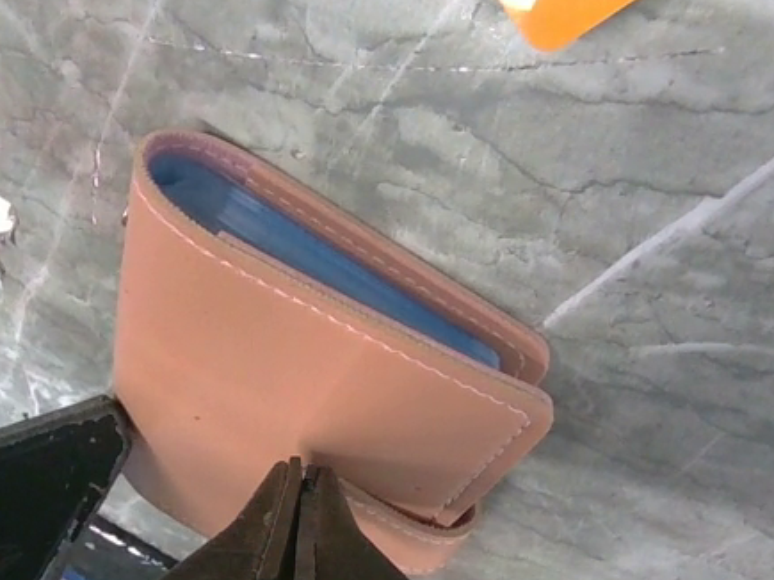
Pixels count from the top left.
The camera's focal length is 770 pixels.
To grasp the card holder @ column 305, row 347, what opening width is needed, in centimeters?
8 cm.
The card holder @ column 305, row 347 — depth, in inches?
5 in.
